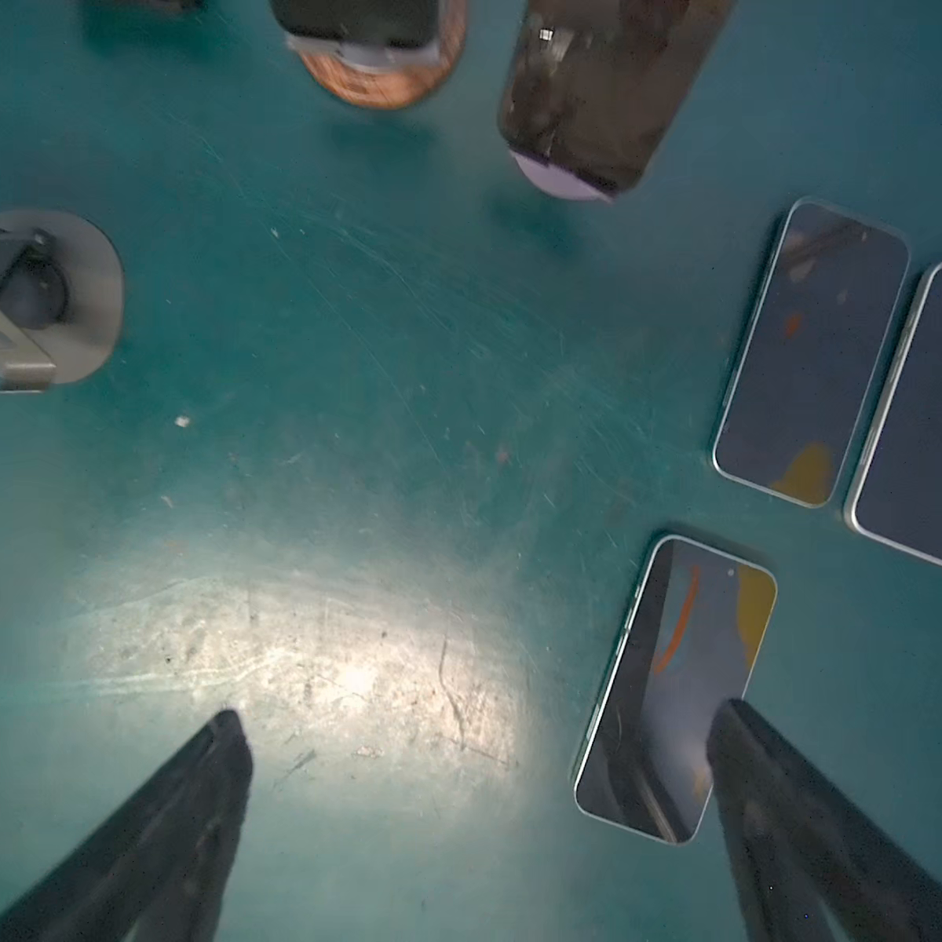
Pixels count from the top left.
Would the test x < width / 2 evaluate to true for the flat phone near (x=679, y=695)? No.
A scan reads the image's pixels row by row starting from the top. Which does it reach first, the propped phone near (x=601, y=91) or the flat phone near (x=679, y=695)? The propped phone.
